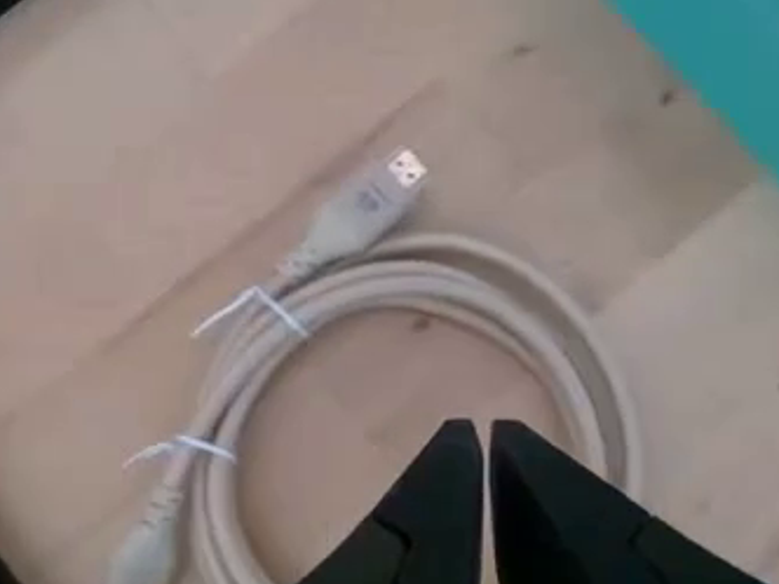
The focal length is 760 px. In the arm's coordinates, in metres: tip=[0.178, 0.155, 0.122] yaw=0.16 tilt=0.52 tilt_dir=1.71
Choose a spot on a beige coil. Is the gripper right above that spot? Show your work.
Beige coil: at (402, 385)
Where the gripper would land: (437, 444)
Gap right in the image ≈ -0.011 m
Gap up in the image ≈ 0.019 m
Image right, in the arm's axes = (cos(yaw), sin(yaw)) = (cos(0.16), sin(0.16)) = (0.987, 0.159)
Image up, in the arm's axes = (-sin(yaw), cos(yaw)) = (-0.159, 0.987)
Move = gap right × image right + gap up × image up = -0.011 × (0.987, 0.159) + 0.019 × (-0.159, 0.987) = (-0.014, 0.017) m
Target = tip + move = (0.178, 0.155) + (-0.014, 0.017) = (0.164, 0.172) m
Length of the move = √((-0.014)² + 0.017²) = 0.022 m
Lined up (within 0.02 m)? 0.022 ≥ 0.02, so no
